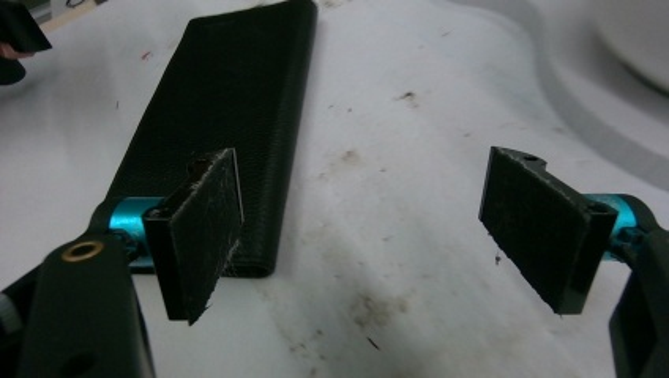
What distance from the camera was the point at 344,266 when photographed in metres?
0.144

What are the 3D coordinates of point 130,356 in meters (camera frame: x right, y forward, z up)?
(-0.028, 0.046, -0.023)

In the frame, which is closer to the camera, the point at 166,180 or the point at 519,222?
the point at 519,222

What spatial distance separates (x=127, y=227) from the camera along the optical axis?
3.10 inches

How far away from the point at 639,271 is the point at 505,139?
0.354 feet

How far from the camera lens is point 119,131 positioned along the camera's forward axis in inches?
8.69

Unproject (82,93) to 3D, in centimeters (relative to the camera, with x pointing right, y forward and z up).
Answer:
(-18.6, 25.2, 7.1)

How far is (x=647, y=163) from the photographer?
135 mm

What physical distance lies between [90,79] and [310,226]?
228mm

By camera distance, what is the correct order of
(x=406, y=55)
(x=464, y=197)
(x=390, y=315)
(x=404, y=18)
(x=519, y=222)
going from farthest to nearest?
(x=404, y=18)
(x=406, y=55)
(x=464, y=197)
(x=390, y=315)
(x=519, y=222)

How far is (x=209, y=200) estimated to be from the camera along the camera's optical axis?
3.36 inches

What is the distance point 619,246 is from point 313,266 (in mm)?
103

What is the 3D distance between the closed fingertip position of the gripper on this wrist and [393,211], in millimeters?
44

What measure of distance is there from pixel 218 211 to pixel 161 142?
4.56 inches

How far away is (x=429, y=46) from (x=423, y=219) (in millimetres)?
119

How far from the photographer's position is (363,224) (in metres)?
0.153

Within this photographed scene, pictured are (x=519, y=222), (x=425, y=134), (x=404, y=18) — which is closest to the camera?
(x=519, y=222)

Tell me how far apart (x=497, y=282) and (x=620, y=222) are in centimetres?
5.9

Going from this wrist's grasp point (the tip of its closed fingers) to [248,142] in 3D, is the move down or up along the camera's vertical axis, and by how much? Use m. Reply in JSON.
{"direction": "up", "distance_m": 0.032}

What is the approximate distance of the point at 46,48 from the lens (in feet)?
0.534

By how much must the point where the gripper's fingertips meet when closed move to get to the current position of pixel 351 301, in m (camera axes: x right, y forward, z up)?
(-0.002, 0.023, -0.036)

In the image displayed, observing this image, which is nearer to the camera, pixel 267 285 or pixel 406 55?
pixel 267 285

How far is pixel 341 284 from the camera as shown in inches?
5.51

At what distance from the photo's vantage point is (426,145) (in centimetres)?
16.9

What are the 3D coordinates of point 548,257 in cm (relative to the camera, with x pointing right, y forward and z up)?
(5.0, 7.9, -1.6)

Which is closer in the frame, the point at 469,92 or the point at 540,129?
the point at 540,129

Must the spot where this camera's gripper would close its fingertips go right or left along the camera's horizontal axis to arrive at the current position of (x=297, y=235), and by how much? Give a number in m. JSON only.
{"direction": "left", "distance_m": 0.025}
